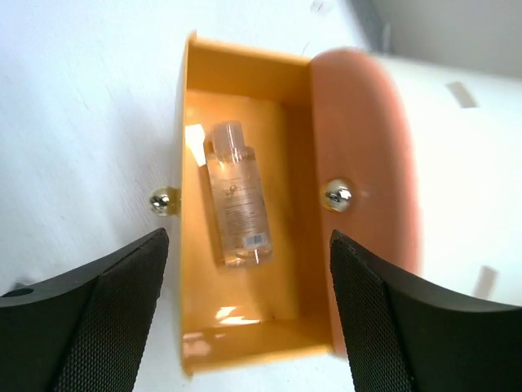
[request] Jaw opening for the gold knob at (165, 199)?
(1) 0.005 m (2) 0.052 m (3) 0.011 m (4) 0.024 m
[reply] (4) 0.024 m
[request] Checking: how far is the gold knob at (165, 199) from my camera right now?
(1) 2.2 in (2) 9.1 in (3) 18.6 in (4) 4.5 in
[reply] (2) 9.1 in
